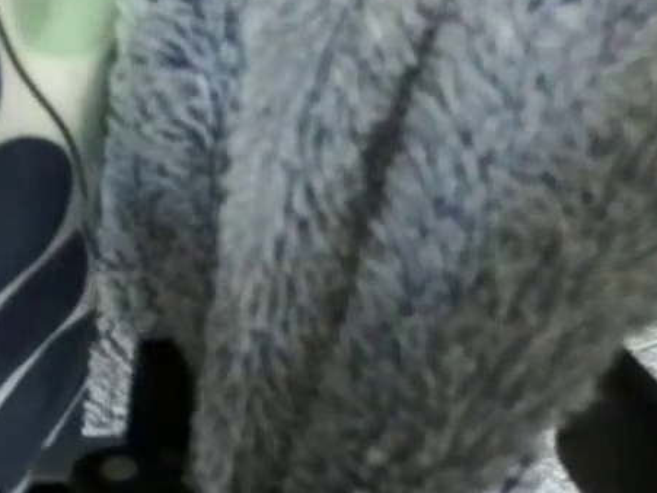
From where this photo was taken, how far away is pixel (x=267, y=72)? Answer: 11.2 centimetres.
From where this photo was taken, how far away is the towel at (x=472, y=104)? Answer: 10.7 centimetres.
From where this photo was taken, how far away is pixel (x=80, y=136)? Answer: 13.2 centimetres.
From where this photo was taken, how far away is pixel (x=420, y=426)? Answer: 11.2 centimetres.
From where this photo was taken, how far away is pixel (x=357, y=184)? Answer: 11.1 centimetres.
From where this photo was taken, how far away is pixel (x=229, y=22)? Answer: 11.8 centimetres.
